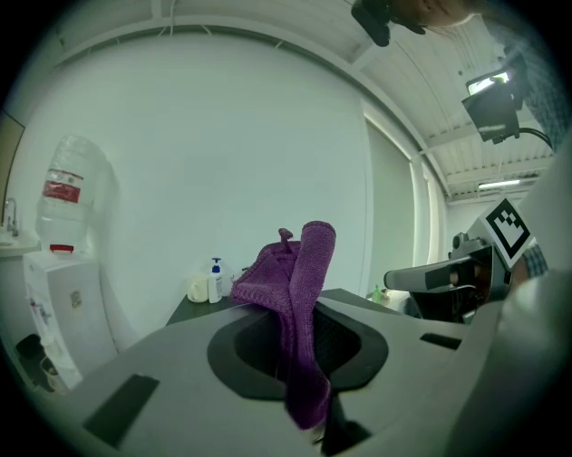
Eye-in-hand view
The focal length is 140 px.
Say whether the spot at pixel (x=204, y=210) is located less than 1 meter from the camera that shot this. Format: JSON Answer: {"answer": true}
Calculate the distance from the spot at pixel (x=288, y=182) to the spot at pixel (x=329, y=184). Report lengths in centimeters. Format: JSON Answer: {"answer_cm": 27.6}
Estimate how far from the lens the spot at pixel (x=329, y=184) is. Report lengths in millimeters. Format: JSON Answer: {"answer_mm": 800}
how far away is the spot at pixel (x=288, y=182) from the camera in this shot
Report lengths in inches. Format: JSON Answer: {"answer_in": 27.4}
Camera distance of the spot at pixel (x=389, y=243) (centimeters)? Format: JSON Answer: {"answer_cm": 139.9}
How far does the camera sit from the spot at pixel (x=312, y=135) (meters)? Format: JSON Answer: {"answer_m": 0.765}
